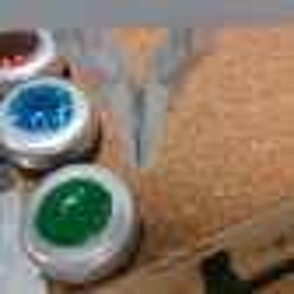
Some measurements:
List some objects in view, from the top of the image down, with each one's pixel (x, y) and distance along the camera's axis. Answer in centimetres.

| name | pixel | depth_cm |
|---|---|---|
| round tin with red contents | [26, 54] | 27.5 |
| round tin with blue contents | [47, 124] | 23.6 |
| wooden board | [225, 155] | 26.1 |
| round tin with green contents | [78, 225] | 19.8 |
| black clip | [218, 278] | 27.7 |

